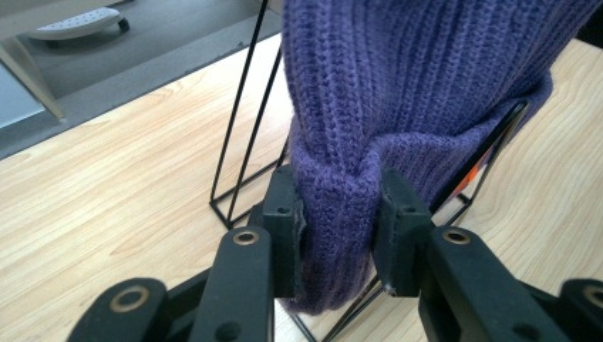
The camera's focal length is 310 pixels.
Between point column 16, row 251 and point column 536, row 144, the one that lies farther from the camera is point column 536, row 144.
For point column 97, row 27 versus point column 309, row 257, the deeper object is point column 97, row 27.
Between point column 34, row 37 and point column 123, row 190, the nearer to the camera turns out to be point column 123, row 190.
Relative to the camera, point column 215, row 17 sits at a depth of 1611 millimetres.
